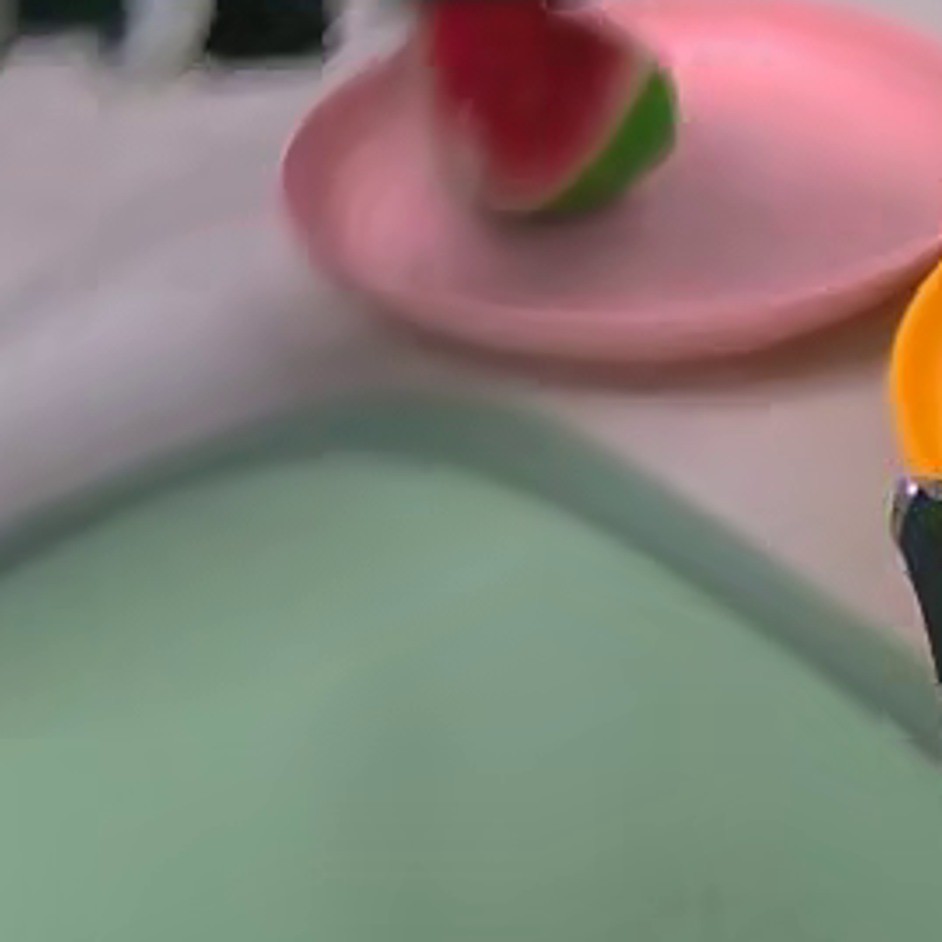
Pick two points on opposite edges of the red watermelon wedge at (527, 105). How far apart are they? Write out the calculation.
Physical span ≈ 6.5 cm
Edges: (435, 105), (677, 105)
Apparent span = 677 − 435 = 242 px
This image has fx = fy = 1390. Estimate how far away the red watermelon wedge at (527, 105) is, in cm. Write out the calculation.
Distance from the camera = focal length × physical span ÷ apparent span = 1390 × 6.5 ÷ 242 = 37.3 cm
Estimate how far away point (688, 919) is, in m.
0.22
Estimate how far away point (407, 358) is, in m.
0.35
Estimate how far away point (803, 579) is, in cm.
26.7
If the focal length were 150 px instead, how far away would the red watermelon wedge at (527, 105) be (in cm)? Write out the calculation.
Distance from the camera = focal length × physical span ÷ apparent span = 150 × 6.5 ÷ 242 = 4.0 cm
